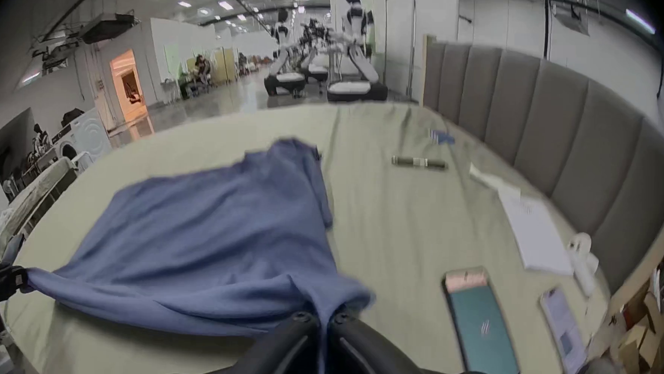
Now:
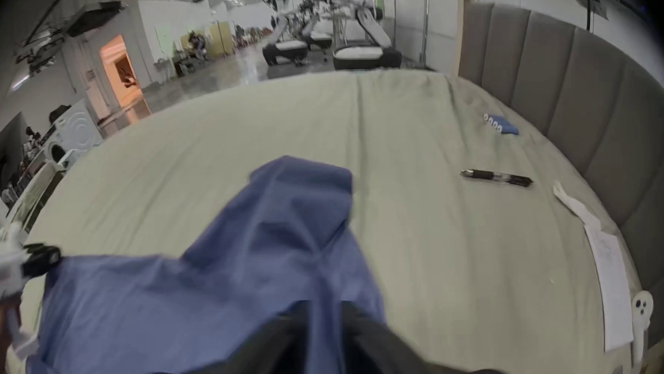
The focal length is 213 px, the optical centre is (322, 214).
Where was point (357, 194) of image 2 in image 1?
[324, 170]
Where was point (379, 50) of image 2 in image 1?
[367, 85]
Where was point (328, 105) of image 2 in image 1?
[314, 128]
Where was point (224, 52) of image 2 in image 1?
[227, 78]
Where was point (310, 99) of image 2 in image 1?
[303, 124]
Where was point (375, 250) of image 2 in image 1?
[330, 190]
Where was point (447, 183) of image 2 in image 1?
[379, 166]
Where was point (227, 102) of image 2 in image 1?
[242, 123]
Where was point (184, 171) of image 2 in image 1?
[220, 161]
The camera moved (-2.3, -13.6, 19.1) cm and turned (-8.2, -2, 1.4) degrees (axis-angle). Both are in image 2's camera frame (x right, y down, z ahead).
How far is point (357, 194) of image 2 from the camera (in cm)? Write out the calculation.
Same point in image 1: (324, 170)
Lens distortion: small
With the camera's turn undone = (324, 170) rotated by (8.2, 2, -1.4) degrees = (330, 137)
Parallax in y = 137 - 194 = -57 px
Pixels from centre = 137 - 214 = -77 px
Depth = (focal length · move down - pixels from centre · move ahead) / parallax = (213 · (-13.6) - (-77) · 19.1) / (-57) = (-2896.8 - (-1470.7)) / (-57) = -1426.1 / (-57) = 25.0 cm
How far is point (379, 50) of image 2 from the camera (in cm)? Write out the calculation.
Same point in image 1: (367, 85)
Lens distortion: too large to triangulate
Depth by eye ≈ 167.1 cm
